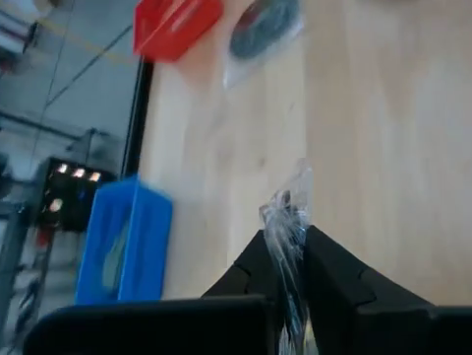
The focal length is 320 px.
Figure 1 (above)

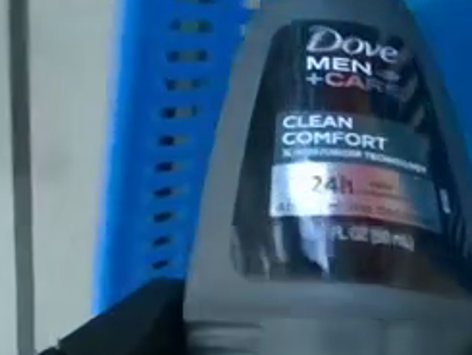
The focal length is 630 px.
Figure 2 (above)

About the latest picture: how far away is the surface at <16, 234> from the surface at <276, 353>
I'd say 172.6 centimetres.
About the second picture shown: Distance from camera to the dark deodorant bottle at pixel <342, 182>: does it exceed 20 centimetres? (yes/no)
no
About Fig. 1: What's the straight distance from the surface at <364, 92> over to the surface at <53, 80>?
Straight line: 482.3 centimetres.
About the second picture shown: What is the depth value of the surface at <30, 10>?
Looks like 150.1 centimetres.
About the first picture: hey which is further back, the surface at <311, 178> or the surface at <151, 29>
The more distant is the surface at <151, 29>.
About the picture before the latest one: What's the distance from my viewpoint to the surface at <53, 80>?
Close to 425.3 centimetres.
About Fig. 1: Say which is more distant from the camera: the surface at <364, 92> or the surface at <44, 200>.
The surface at <44, 200> is the farther one.
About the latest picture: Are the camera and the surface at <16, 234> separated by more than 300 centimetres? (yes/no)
no
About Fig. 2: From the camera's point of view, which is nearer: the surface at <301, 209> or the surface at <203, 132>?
It looks like the surface at <301, 209> is nearer.
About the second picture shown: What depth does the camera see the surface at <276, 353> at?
7.6 centimetres.
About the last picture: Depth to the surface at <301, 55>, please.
Depth: 10.0 centimetres.
